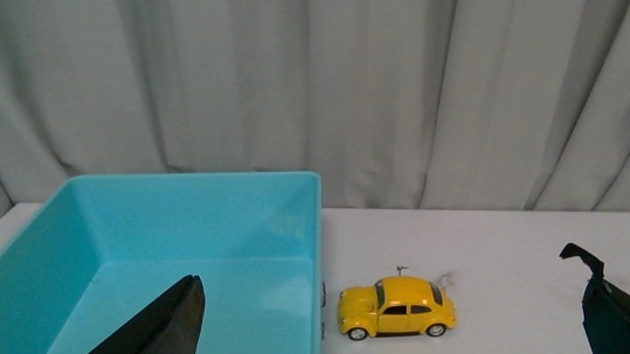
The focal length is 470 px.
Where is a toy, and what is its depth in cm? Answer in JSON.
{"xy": [403, 303], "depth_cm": 39.5}
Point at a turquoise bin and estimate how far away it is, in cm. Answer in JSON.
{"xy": [112, 238], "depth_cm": 47.6}
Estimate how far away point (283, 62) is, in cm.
47.0
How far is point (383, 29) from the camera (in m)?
0.442
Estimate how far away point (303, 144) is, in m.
0.524
